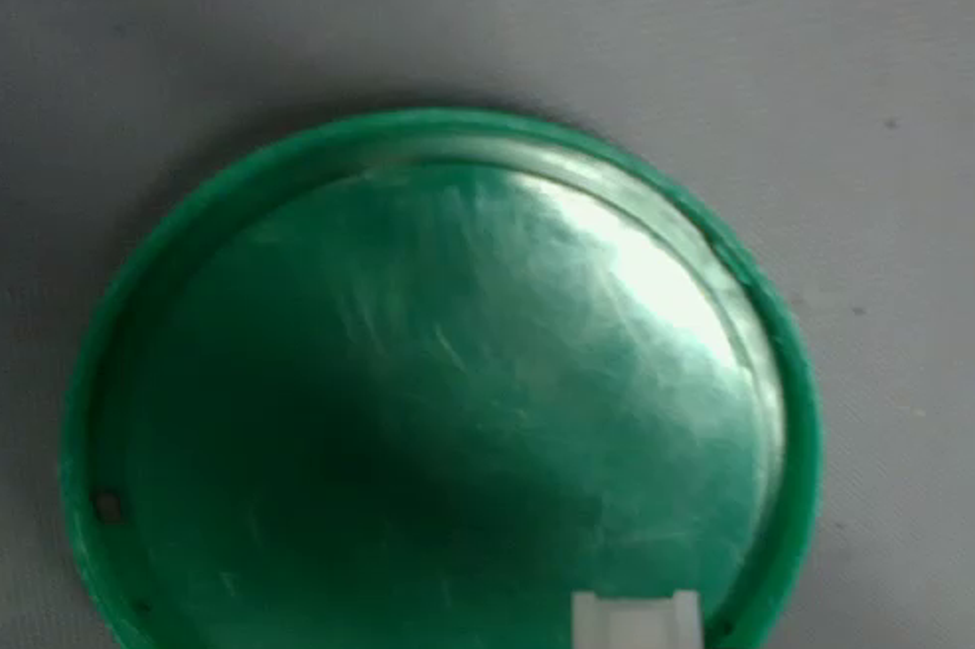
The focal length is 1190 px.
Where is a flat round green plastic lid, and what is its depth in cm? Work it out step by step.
Location: (441, 440)
Endpoints: (96, 608), (759, 270)
Apparent size = √((759 − 96)² + (608 − 270)²) = 744 px
Physical size ≈ 8.7 cm
Depth = focal length × physical size / apparent size = 1190 × 8.7 / 744 = 13.9 cm
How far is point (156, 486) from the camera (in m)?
0.14
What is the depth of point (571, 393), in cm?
14.3
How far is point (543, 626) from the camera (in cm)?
15.4
